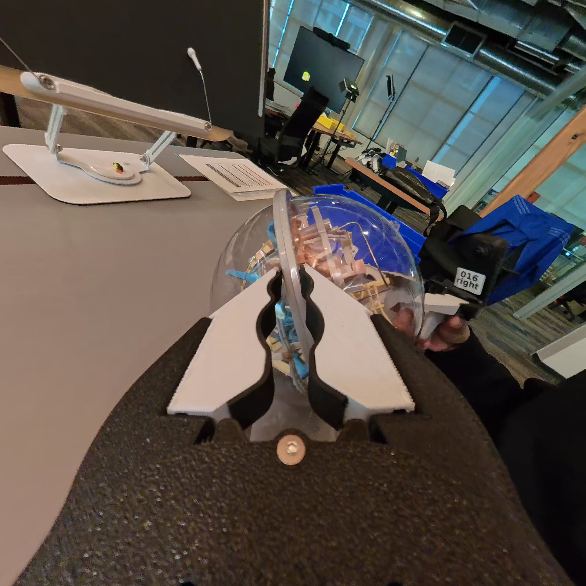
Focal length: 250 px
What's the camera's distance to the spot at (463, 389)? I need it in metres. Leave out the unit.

0.38

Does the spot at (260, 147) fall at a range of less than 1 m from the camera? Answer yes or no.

No.

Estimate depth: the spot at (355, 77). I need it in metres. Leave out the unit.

4.89

